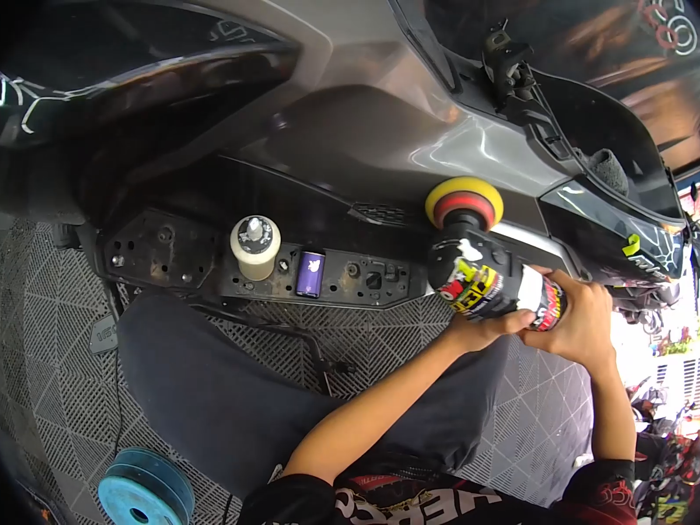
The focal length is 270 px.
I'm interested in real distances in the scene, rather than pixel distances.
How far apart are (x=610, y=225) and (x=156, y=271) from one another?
629mm

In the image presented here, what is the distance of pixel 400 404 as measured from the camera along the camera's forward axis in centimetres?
30.3

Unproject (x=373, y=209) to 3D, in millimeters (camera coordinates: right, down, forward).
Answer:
(32, -74, 368)

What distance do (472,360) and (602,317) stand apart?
29.0cm

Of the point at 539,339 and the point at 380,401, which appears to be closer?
the point at 539,339

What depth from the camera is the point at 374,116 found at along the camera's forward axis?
0.776ft

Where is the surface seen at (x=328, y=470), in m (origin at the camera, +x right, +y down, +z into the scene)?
(-0.030, 0.256, 0.259)

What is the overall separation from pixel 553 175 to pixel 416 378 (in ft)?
1.019

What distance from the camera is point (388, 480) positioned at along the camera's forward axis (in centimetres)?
27.6

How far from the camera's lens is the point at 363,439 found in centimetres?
29.0

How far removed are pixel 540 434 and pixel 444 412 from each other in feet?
4.144

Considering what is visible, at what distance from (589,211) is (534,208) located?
9.6cm

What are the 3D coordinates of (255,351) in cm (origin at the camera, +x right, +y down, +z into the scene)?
(-24.7, 23.0, 64.1)

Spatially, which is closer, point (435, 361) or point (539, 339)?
point (539, 339)

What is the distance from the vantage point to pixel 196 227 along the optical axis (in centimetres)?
34.8

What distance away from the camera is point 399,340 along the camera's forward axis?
809 millimetres

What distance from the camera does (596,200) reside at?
9.77 inches

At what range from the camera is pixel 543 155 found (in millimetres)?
249

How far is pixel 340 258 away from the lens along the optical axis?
486mm

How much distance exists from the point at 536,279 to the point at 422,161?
18.0 centimetres
